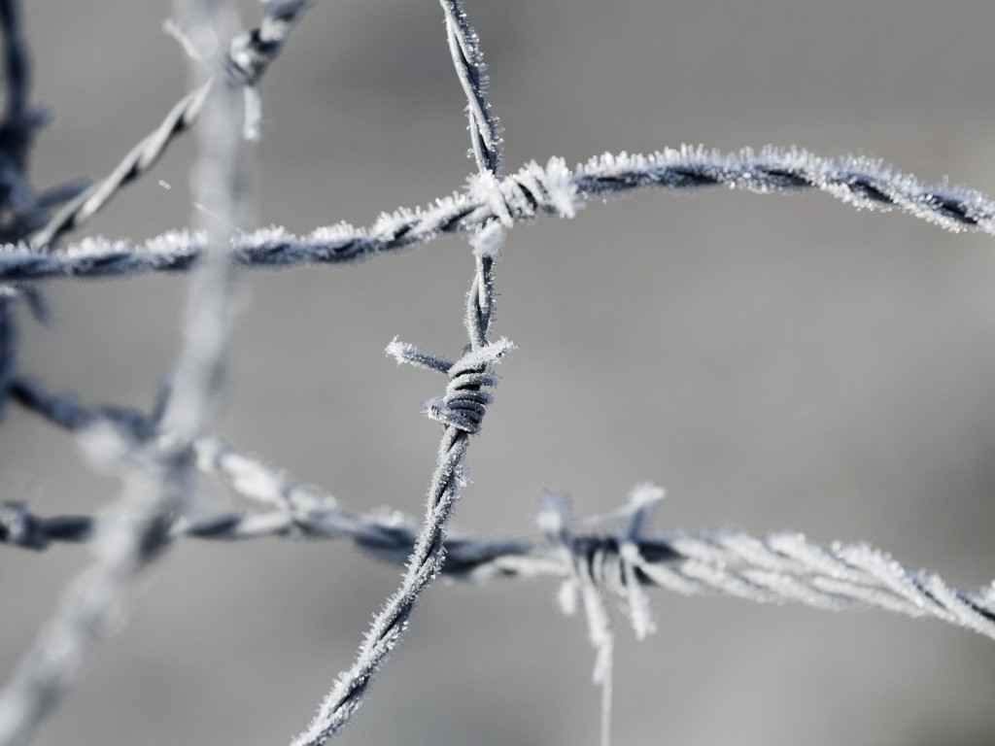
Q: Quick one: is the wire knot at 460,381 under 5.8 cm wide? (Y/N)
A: Y
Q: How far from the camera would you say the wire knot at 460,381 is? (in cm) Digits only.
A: 23.8
